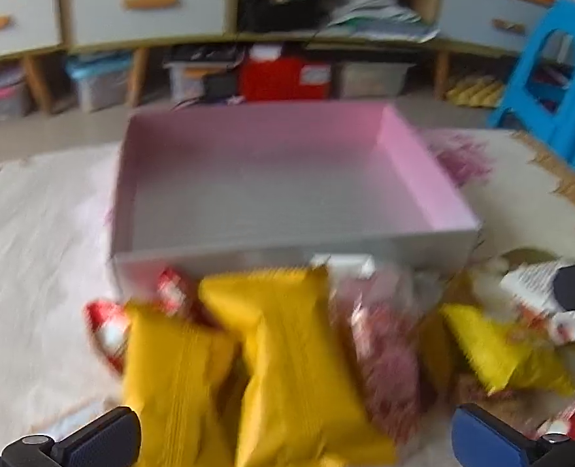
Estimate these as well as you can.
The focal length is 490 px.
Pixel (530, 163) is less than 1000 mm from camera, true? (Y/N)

Y

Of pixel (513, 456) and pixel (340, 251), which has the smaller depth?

pixel (513, 456)

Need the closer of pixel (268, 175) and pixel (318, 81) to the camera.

pixel (268, 175)

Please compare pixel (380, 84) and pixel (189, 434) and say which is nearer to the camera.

pixel (189, 434)

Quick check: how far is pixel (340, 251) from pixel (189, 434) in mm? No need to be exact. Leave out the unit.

158

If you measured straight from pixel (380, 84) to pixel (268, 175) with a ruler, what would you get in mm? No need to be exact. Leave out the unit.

1025

